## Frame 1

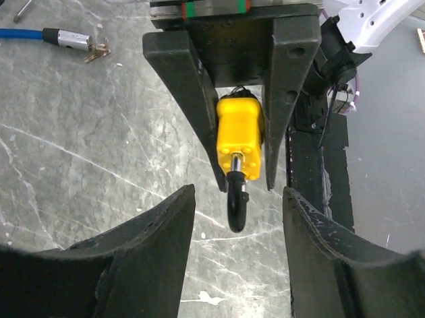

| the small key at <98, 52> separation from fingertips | 16.1 inches. |
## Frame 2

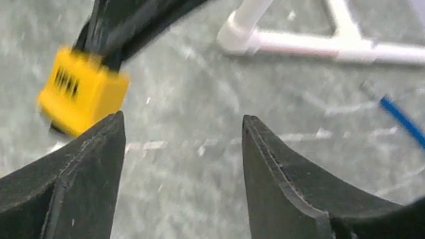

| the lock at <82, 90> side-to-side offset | Left 2.1 inches. |
